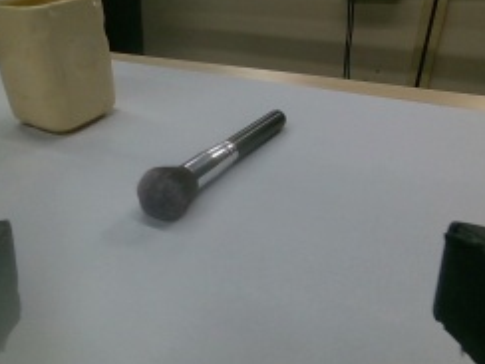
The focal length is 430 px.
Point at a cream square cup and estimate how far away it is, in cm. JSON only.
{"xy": [44, 24], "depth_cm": 33.6}
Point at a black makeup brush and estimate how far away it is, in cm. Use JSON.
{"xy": [169, 185], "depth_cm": 25.9}
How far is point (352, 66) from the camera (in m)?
1.434
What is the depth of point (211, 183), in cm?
30.2
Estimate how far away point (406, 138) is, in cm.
33.7
